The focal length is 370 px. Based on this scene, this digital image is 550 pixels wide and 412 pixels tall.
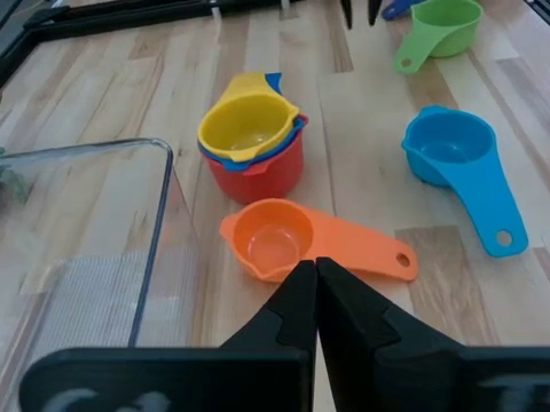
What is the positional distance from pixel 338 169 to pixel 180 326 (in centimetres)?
18.1

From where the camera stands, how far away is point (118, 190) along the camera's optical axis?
350 mm

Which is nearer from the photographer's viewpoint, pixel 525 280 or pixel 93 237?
pixel 525 280

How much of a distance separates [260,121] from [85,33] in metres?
0.463

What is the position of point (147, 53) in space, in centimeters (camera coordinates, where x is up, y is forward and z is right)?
(21.5, 52.3, -17.9)

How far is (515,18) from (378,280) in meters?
0.400

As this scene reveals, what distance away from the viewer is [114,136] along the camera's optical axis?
40.7 cm

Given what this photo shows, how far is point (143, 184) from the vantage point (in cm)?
35.1

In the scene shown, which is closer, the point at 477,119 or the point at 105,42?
the point at 477,119

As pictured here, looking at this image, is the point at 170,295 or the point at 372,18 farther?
the point at 372,18

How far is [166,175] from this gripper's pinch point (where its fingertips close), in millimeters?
122

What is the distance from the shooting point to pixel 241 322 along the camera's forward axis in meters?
0.249

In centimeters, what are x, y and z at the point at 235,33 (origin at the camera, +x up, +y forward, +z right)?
(24.2, 52.3, -5.5)

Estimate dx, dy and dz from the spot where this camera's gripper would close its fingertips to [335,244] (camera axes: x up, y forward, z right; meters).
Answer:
(-0.005, 0.138, 0.029)

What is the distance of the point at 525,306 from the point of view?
227 mm

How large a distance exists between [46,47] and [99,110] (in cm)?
25.0

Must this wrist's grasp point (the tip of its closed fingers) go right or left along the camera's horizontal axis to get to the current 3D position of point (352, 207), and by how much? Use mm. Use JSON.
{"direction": "right", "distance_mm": 50}

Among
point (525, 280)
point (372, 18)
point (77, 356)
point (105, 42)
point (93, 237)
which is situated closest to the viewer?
point (77, 356)

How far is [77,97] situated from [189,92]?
0.506 ft

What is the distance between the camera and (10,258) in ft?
1.037

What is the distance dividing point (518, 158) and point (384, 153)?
0.108 metres

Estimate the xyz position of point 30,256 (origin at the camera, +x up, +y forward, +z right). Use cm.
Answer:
(-4.3, 31.4, -20.7)

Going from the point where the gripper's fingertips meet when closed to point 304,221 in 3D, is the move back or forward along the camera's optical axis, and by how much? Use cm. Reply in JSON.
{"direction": "forward", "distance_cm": 15.5}

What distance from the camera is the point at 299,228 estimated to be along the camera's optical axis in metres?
0.271

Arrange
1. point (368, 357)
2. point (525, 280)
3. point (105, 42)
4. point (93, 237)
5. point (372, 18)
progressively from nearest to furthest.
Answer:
point (368, 357), point (525, 280), point (93, 237), point (372, 18), point (105, 42)

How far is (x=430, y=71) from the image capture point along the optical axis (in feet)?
1.303

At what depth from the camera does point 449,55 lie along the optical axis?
0.406 m
